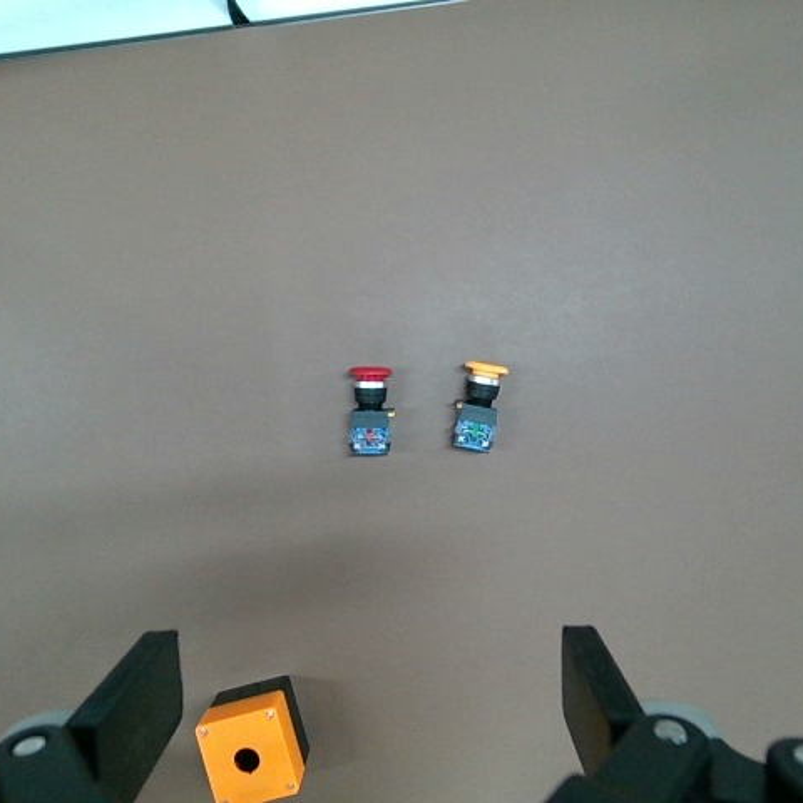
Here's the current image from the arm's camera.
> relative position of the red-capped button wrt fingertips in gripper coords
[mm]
About 29 mm left, 40 mm up and 415 mm forward.
